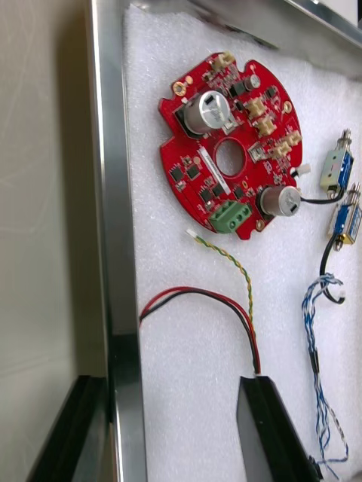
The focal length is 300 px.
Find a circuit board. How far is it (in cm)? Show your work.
Location: (268, 131)
Endpoints: (182, 77), (264, 189)
Apparent span = sqrt((264 - 182)^2 + (189 - 77)^2) = 139 px
Real span: about 7.5 cm
Depth = focal length * real span / apparent span = 300 * 7.5 / 139 = 16.2 cm
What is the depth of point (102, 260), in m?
0.107
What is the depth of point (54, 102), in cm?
12.0
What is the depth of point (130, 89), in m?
0.136
